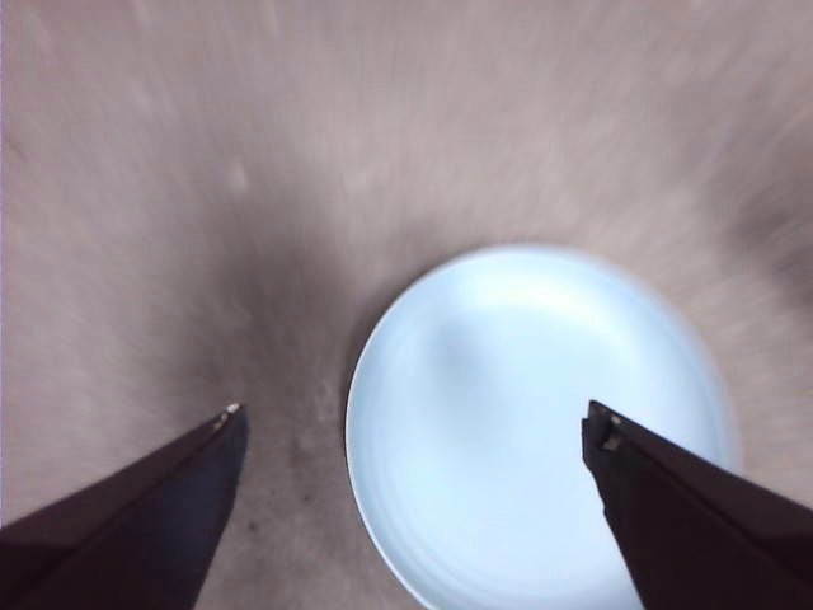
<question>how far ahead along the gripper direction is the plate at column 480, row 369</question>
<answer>17.5 centimetres.</answer>
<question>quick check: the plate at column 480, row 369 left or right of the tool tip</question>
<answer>Confirmed: right.</answer>
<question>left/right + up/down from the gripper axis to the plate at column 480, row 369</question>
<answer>It's 3.6 centimetres right and 7.5 centimetres down.</answer>
